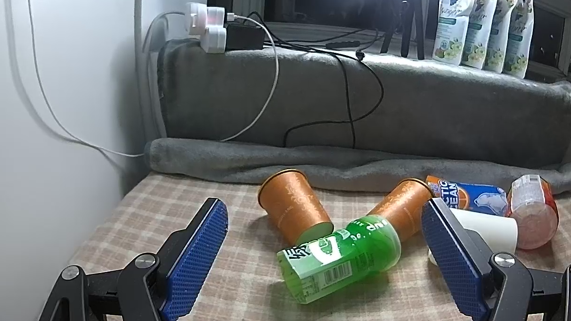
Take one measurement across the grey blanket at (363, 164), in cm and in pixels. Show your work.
Physical span ≈ 6.7 cm
Edge pixels: (362, 191), (364, 150)
Span in pixels = sqrt((364 - 362)^2 + (191 - 150)^2) = 41 px
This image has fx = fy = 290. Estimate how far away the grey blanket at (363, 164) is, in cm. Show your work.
Distance from the camera = focal length * physical span / span in pixels = 290 * 6.7 / 41 = 47.4 cm
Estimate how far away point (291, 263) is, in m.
0.238
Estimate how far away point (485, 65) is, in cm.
61.5
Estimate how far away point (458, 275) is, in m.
0.075
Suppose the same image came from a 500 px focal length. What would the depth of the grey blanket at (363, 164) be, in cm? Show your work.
Distance from the camera = focal length * physical span / span in pixels = 500 * 6.7 / 41 = 81.7 cm
